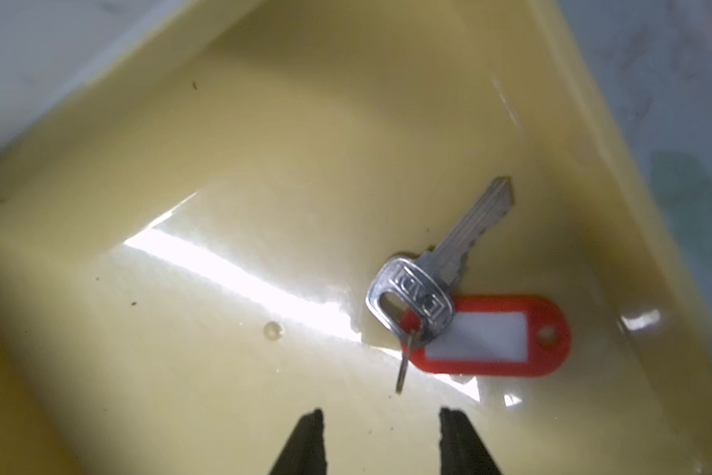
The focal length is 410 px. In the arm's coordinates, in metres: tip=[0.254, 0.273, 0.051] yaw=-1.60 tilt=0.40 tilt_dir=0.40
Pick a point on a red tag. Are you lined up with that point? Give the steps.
Red tag: at (506, 337)
Spot straight below the gripper: (393, 352)
Error right in the picture: about 0.035 m
Error up in the picture: about 0.008 m
Picture right, in the arm's axes = (cos(yaw), sin(yaw)) = (cos(-1.60), sin(-1.60)) = (-0.029, -1.000)
Picture up, in the arm's axes = (-sin(yaw), cos(yaw)) = (1.000, -0.029)
Move = error right * picture right + error up * picture up = 0.035 * (-0.029, -1.000) + 0.008 * (1.000, -0.029) = (0.007, -0.035) m
New position = tip + move = (0.254, 0.273) + (0.007, -0.035) = (0.261, 0.238) m
Distance to move = sqrt(0.007^2 + (-0.035)^2) = 0.036 m
Lined up (within 0.02 m)? 0.036 >= 0.02, so no
